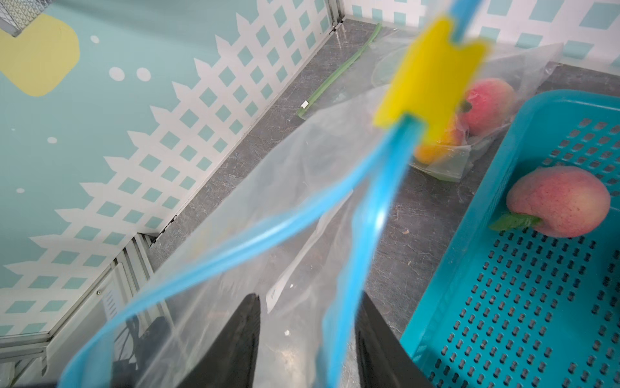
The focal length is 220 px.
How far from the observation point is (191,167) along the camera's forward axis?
0.532m

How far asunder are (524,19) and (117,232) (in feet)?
2.836

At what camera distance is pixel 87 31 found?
1.026 ft

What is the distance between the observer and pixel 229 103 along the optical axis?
0.518m

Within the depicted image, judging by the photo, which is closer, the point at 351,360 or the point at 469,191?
the point at 351,360

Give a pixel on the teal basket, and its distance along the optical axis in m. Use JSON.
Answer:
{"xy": [522, 301], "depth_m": 0.245}

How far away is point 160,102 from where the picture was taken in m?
0.420

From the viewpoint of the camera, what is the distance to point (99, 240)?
0.468 m

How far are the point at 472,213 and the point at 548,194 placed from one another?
95mm

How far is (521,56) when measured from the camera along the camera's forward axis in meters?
0.354

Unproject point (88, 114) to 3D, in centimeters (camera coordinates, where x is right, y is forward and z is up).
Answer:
(-35.8, 35.8, 11.2)

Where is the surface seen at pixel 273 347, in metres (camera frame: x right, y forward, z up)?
(-0.047, 0.316, -0.217)

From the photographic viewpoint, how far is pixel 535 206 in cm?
23.3

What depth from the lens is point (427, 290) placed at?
0.195 meters

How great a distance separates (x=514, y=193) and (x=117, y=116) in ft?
1.989

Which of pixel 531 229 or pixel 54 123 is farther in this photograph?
pixel 54 123

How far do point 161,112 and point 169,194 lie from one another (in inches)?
7.47

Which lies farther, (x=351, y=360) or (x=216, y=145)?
(x=216, y=145)

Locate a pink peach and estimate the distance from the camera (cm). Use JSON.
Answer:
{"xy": [559, 202], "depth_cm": 21.7}
